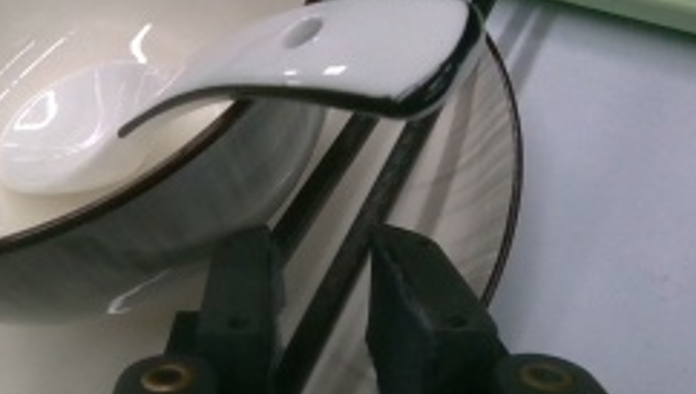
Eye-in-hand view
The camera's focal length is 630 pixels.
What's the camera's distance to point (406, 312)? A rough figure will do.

8 centimeters

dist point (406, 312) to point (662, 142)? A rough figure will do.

12 centimeters

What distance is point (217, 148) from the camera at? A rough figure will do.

9 centimeters

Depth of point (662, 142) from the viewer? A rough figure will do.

17 centimeters

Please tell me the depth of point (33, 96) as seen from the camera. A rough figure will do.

15 centimeters

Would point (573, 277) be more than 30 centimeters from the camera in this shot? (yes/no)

No

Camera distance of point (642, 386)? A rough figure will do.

14 centimeters

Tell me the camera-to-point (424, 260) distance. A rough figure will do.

9 centimeters

